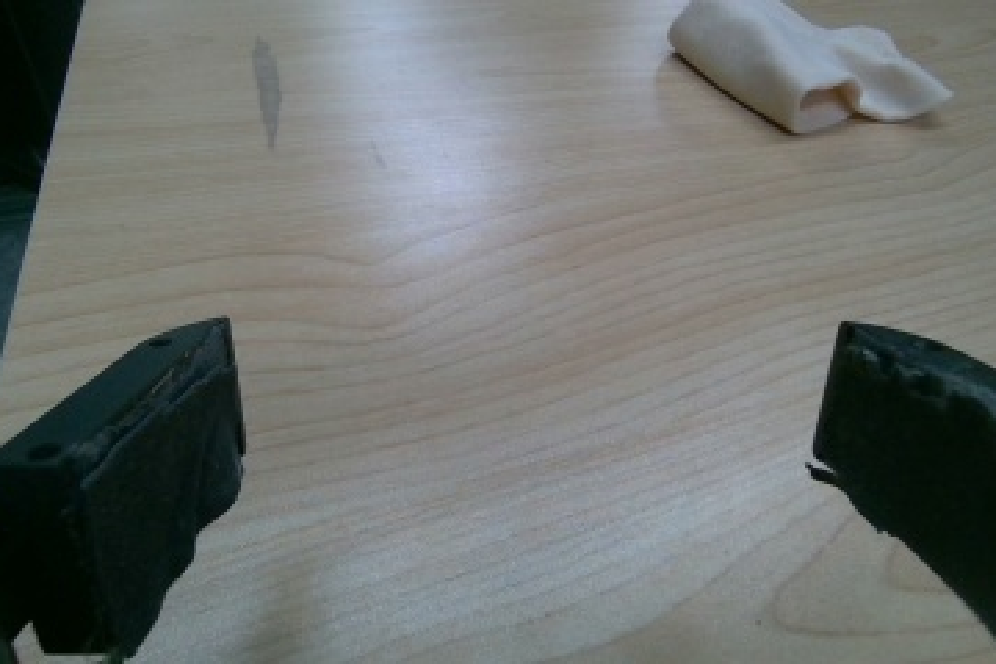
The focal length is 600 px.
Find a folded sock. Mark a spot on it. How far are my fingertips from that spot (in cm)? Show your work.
Where the fingertips would meet: at (522, 366), depth: about 11.2 cm
Folded sock: at (800, 65), depth: about 22.9 cm
Ahead = object depth - fingertip depth = 22.9 - 11.2 = 11.7 cm
Right of the fingertips: about 11.9 cm
Down from the fingertips: about -10.9 cm
Distance = sqrt(ahead^2 + right^2 + down^2) = sqrt(11.7^2 + 11.9^2 + (-10.9)^2) = 19.9 cm
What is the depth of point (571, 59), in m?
0.268
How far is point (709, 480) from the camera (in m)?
0.129
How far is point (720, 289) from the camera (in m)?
0.170
